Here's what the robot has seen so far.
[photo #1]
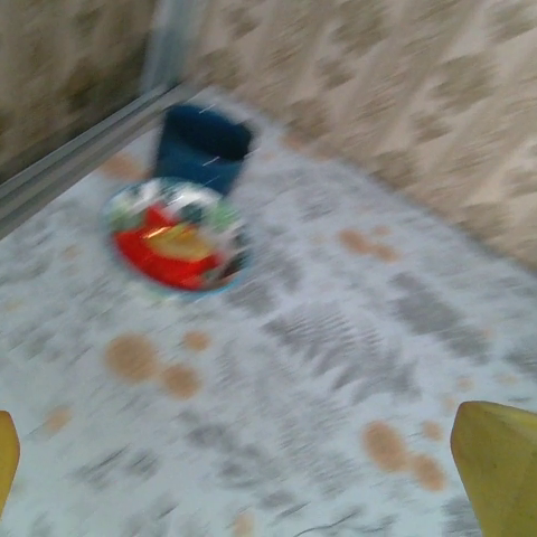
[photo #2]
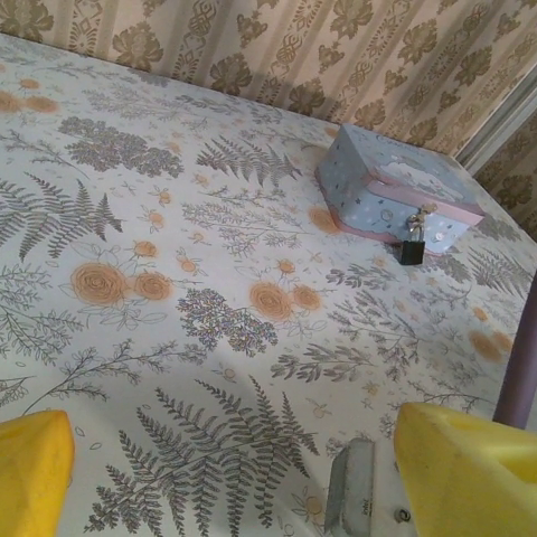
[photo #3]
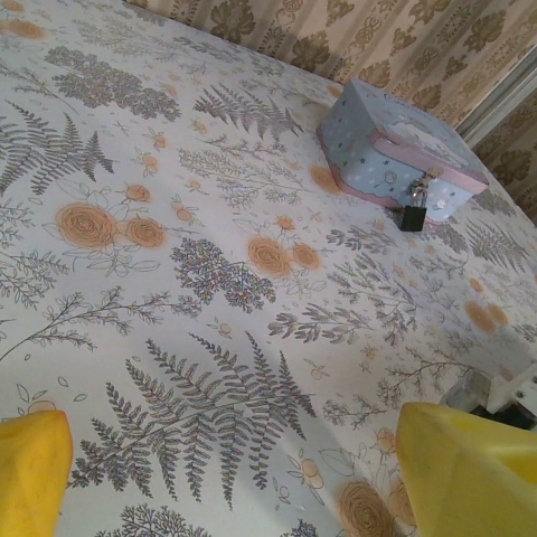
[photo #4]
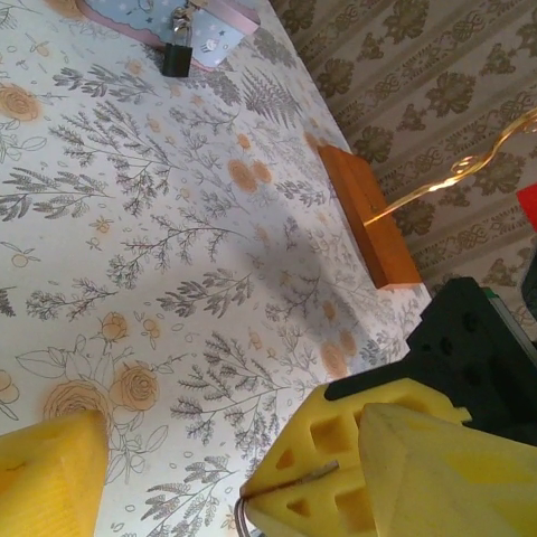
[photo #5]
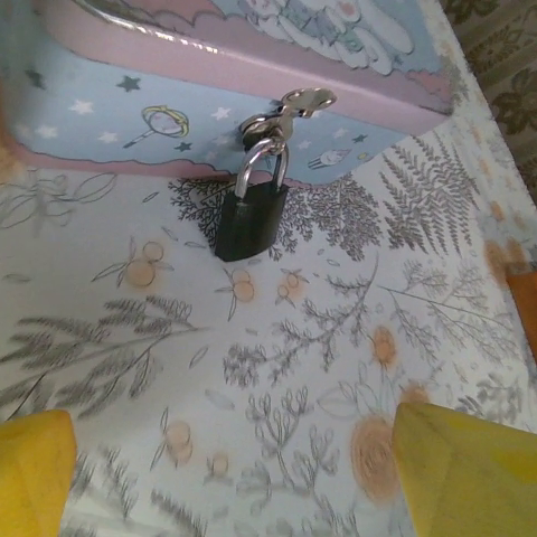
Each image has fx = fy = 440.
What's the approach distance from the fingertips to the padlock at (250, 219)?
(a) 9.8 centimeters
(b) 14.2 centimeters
(a)
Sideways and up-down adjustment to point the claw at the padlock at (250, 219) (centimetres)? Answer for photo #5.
0.8 centimeters right, 1.3 centimeters up
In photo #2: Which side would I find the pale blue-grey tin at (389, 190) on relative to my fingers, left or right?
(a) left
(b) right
(b)
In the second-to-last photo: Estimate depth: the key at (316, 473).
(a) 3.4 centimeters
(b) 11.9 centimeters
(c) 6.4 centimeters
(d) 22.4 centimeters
(b)
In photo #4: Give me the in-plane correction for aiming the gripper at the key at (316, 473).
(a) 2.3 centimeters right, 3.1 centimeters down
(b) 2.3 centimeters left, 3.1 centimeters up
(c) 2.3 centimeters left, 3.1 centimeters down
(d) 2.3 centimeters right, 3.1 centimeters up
(a)
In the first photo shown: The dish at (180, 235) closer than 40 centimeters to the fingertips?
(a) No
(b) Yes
(b)
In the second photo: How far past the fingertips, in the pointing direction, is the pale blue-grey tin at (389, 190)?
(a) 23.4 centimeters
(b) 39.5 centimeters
(b)
